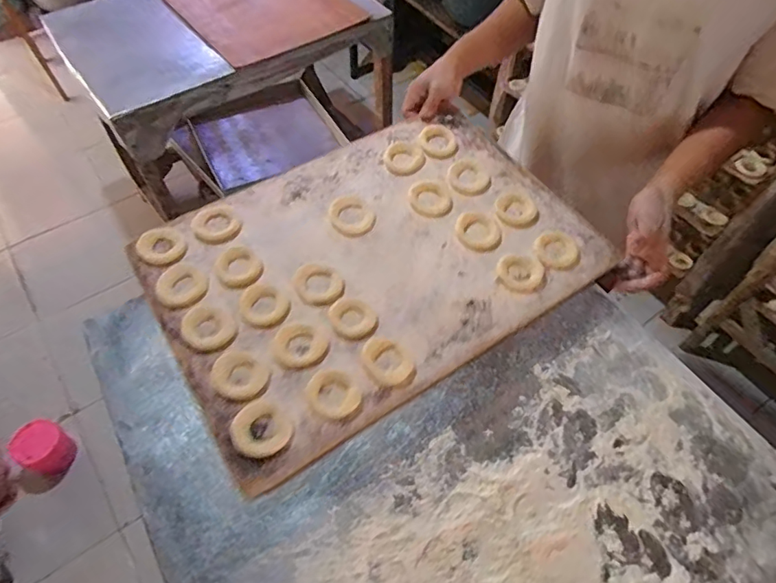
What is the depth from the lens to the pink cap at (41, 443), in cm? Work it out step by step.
Edges: (6, 447), (77, 447)
True size across the line of sight ≈ 19.8 cm
Apparent size = 77 - 6 = 71 px
Focal length ≈ 510 px
Distance = focal length · true size / apparent size = 510 · 19.8 / 71 = 142.2 cm
